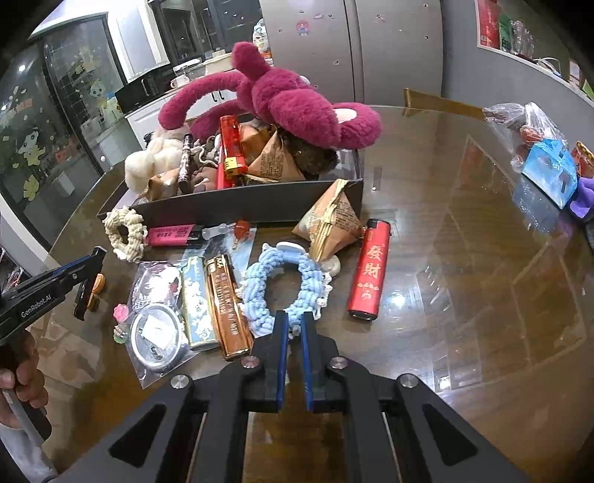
After mirroring the image horizontally, which of the two has the larger x coordinate, the bagged badge at (156, 320) or the paper-wrapped packet at (329, 223)?
(a) the bagged badge
(b) the paper-wrapped packet
Answer:
(a)
With y growing downward, would a filter keeping objects whose y is greater than the y of the pale blue lighter at (197, 305) keep the paper-wrapped packet at (329, 223)?
(a) no
(b) yes
Answer:
(a)
Where would you grab the bagged badge at (156, 320), its left or right side, to pull it out toward the nearest side edge of the image?
(a) left
(b) right
Answer:
(a)
Would it be a mistake to describe the pale blue lighter at (197, 305) as being to the right of the magenta plush at (290, 104) in this photo?
(a) yes
(b) no
Answer:
(a)
If the paper-wrapped packet at (329, 223) were turned to face away from the copper lighter at (227, 308), which way would it face in the image, left or right?
(a) left
(b) right
Answer:
(b)
To find the pale blue lighter at (197, 305) in a copy of this photo rotated 180 degrees, should you look on the left or right?
(a) right
(b) left
Answer:
(a)
